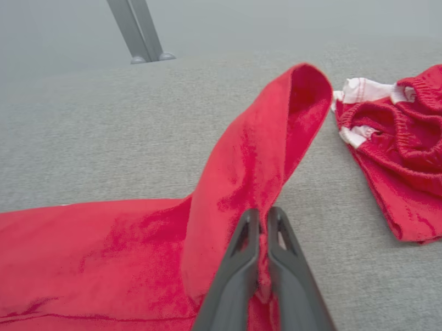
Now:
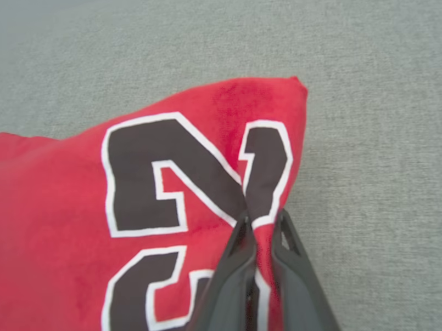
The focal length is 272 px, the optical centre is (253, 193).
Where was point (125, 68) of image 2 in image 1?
[70, 126]
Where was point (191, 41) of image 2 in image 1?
[122, 107]
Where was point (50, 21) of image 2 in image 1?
[8, 92]
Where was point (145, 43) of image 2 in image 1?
[87, 108]
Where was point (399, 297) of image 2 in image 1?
hidden
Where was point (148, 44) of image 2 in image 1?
[89, 109]
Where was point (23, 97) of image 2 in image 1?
out of view
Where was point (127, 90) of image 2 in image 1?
[70, 141]
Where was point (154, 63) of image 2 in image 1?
[92, 122]
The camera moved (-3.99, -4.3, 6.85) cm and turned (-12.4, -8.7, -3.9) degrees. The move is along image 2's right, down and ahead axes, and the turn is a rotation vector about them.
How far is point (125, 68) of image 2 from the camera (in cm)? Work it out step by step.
In image 1: (70, 126)
Lens distortion: small
With the camera's turn undone = (70, 126) rotated by (12.4, 8.7, 3.9) degrees = (120, 57)
Shift in y = 57 − 68 = -11 px
Pixels from centre = 57 − 193 = -136 px
Depth = (focal length × move down − pixels from centre × move ahead) ÷ shift = (272 × (-4.3) − (-136) × 6.85) ÷ (-11) = (-1169.6 − (-931.6)) ÷ (-11) = -238 ÷ (-11) = 21.6 cm
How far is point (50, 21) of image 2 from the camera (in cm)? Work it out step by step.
In image 1: (8, 92)
Lens distortion: too large to triangulate
Depth by eye ≈ 27.4 cm
